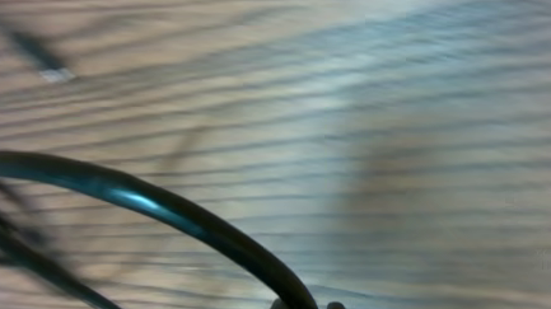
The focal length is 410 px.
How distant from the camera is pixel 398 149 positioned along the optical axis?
17.2 cm

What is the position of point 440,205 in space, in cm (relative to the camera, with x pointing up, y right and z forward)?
(-2.2, 7.1, 16.9)

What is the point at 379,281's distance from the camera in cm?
17.8

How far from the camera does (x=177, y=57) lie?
0.195 metres

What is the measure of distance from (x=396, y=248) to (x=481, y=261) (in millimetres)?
36

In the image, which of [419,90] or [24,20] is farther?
[24,20]

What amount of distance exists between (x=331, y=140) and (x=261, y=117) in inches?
1.30

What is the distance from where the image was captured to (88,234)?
21.4cm

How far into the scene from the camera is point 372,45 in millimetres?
172

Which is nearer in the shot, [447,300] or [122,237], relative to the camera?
[447,300]

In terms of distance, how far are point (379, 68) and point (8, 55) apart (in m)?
0.180

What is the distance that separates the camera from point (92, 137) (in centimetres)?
20.9

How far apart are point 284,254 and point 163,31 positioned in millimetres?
116

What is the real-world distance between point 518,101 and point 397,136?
50mm

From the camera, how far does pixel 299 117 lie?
0.182 metres

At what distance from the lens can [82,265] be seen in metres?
0.217

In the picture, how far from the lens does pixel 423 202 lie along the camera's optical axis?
171 mm

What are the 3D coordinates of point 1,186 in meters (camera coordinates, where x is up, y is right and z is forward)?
(-0.017, -0.138, 0.225)

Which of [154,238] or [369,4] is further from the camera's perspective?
[154,238]

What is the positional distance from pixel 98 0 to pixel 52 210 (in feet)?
0.345

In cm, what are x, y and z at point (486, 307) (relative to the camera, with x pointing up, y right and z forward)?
(-6.6, 9.1, 16.7)
